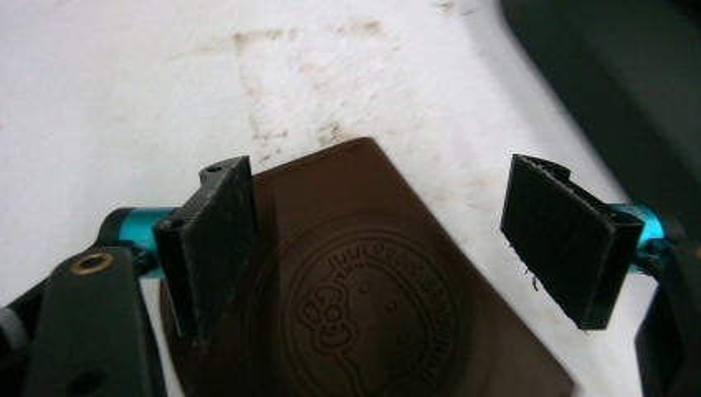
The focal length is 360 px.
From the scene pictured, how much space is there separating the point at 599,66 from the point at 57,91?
0.763 ft

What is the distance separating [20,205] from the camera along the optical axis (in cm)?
12.5

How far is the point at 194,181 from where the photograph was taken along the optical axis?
137mm

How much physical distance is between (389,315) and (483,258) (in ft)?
0.163

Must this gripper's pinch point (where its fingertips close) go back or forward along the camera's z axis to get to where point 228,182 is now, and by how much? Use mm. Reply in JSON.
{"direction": "back", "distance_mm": 22}

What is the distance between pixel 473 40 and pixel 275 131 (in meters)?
0.121

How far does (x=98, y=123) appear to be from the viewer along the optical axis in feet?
0.474

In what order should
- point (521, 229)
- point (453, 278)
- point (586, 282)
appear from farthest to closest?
1. point (453, 278)
2. point (521, 229)
3. point (586, 282)

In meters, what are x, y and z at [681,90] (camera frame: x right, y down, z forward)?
(0.175, -0.057, 0.188)

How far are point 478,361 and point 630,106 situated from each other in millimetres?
123

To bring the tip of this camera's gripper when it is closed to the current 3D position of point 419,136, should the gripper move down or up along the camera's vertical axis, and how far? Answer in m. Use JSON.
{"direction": "up", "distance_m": 0.034}

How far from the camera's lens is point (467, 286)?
0.113m

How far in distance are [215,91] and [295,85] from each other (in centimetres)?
3.5

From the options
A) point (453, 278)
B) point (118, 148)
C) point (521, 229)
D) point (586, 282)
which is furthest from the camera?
point (118, 148)

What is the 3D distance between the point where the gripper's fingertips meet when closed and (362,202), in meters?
0.016

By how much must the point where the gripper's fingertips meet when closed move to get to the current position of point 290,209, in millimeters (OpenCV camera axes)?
(-29, -3, 11)

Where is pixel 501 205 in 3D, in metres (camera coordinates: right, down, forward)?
(0.062, 0.003, 0.146)

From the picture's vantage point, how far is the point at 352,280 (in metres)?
0.108

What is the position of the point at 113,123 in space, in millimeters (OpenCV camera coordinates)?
(-96, -30, 145)

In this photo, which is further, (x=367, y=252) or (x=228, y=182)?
(x=367, y=252)

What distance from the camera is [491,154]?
15.8 cm

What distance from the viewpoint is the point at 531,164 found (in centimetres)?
8.8

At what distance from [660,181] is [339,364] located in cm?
14.3

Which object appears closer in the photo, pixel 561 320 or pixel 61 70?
pixel 561 320

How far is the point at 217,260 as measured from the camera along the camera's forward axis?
0.082m

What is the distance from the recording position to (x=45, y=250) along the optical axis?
0.391 ft

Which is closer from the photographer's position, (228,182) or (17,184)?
(228,182)
